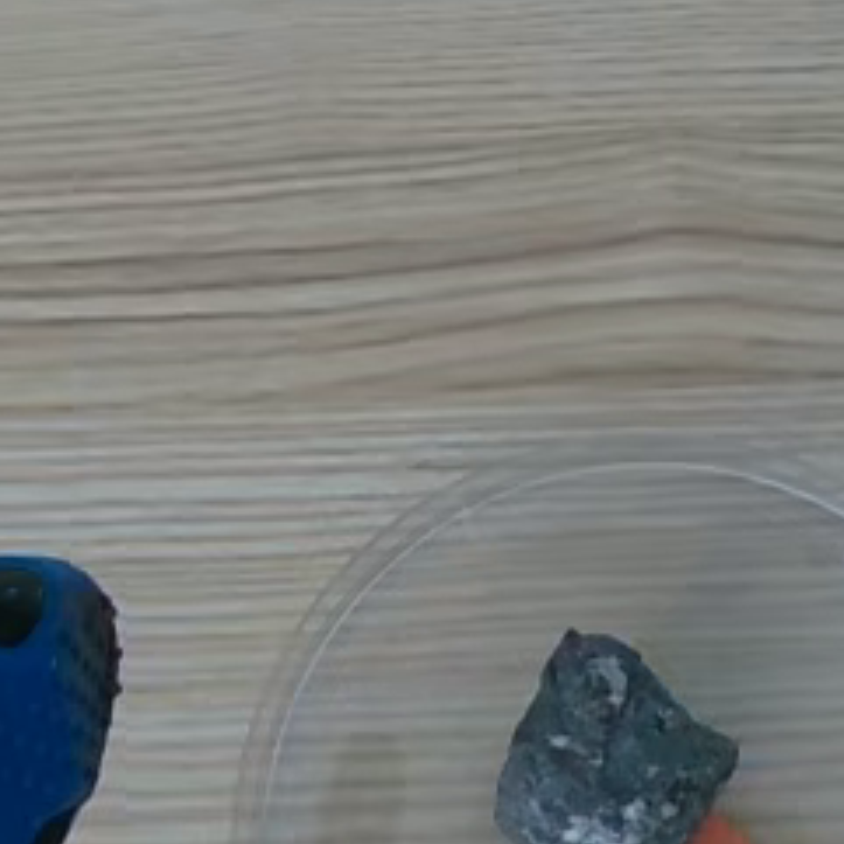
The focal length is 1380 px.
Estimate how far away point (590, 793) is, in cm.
15.5
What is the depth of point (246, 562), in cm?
17.6
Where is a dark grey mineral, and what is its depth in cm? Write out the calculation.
Pixel: (614, 775)
Edges: (523, 717), (695, 831)
Size in the image = √((695 − 523)² + (831 − 717)²) = 206 px
Physical size ≈ 2.4 cm
Depth = focal length × physical size / size in the image = 1380 × 2.4 / 206 = 16.1 cm
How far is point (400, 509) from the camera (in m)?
0.175
